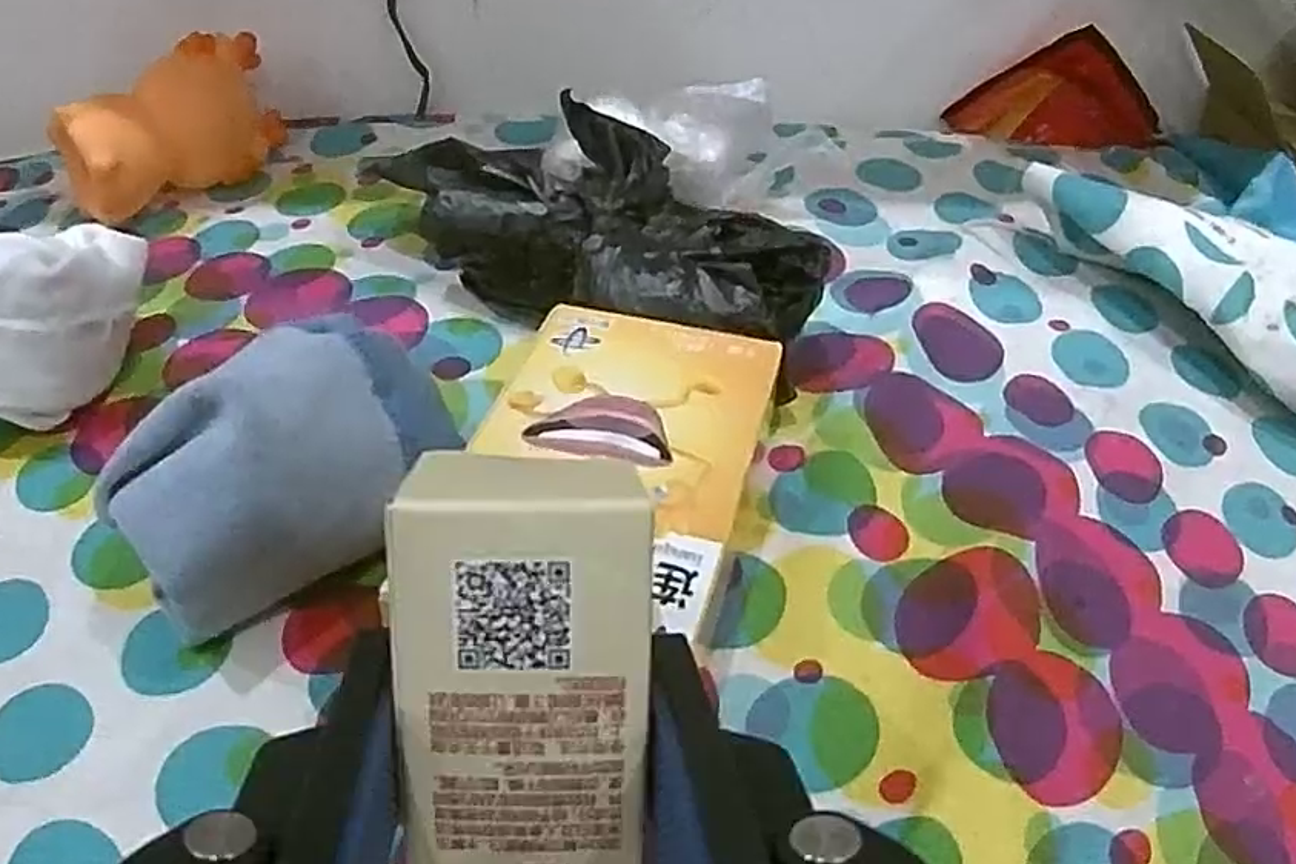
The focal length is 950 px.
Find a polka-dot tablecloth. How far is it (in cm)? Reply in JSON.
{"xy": [1075, 649], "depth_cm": 15.8}
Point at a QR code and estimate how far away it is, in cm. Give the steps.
Pixel: (512, 614)
Edges: (454, 615), (571, 615)
Span in pixels = 571 - 454 = 117 px
Real span: about 1.3 cm
Depth = focal length * real span / span in pixels = 950 * 1.3 / 117 = 10.6 cm
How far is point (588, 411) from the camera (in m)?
0.178
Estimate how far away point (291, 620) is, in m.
0.181
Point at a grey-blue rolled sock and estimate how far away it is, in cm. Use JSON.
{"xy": [268, 488], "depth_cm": 16.1}
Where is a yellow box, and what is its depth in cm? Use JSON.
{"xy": [629, 403], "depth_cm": 17.9}
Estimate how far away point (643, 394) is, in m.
0.181
